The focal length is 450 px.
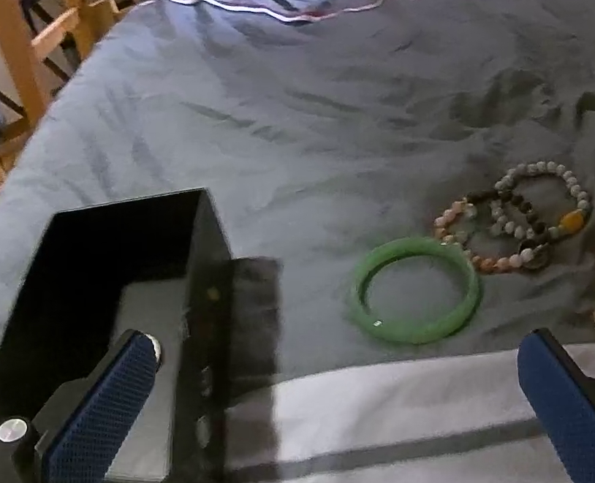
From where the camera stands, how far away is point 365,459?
18.9 centimetres

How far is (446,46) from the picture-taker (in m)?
0.402

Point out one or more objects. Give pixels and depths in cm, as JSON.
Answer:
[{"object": "bed", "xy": [417, 78], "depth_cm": 37.8}, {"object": "black box", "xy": [139, 312], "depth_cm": 29.3}, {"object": "white striped sheet", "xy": [380, 458], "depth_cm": 18.7}]

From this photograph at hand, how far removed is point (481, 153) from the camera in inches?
11.91

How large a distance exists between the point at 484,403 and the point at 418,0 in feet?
1.564

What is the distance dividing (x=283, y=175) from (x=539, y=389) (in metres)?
0.280

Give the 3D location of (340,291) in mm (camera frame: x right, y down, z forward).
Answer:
(25, 30, 269)

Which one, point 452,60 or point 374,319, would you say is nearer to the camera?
point 374,319

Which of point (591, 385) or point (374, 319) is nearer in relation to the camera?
point (591, 385)

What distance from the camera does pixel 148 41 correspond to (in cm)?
47.4

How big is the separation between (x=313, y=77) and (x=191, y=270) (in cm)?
27.4

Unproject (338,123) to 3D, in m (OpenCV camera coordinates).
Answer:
(0.033, -0.099, 0.370)

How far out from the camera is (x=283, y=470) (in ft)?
0.653

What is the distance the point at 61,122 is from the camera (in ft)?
1.342

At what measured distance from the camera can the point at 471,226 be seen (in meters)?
0.273

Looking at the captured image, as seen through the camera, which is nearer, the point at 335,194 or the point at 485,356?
the point at 485,356

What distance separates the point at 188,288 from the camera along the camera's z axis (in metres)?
0.214
